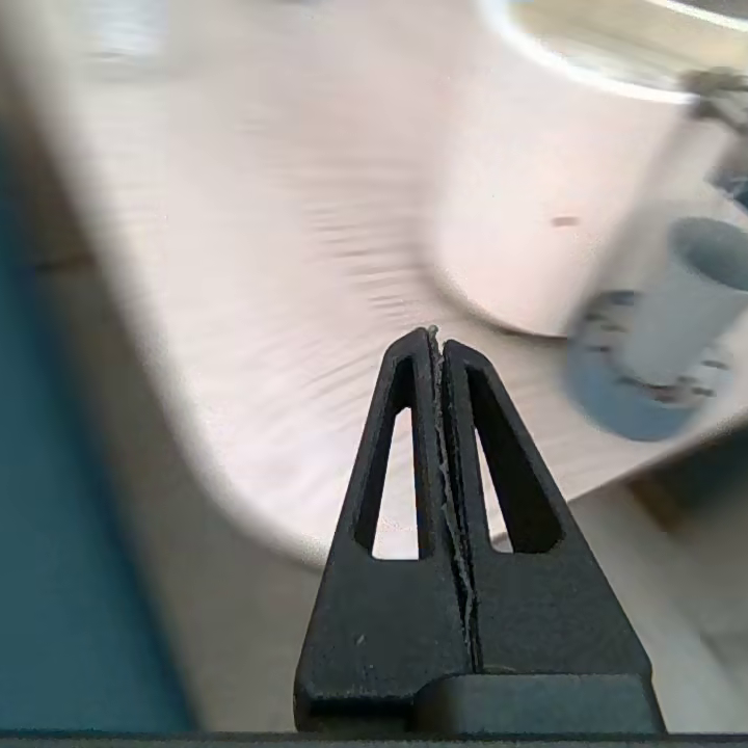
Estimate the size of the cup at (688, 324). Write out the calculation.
Actual span ≈ 13.0 cm
Edges: (661, 386), (733, 226)
Apparent span = √((733 - 661)² + (386 - 226)²) = 175 px
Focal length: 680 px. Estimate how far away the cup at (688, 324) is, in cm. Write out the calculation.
Depth = focal length × actual span / apparent span = 680 × 13.0 / 175 = 50.5 cm
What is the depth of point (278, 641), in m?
1.132
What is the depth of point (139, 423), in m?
1.372
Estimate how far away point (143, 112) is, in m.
0.788
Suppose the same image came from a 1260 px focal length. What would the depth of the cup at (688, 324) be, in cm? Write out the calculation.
Depth = focal length × actual span / apparent span = 1260 × 13.0 / 175 = 93.6 cm
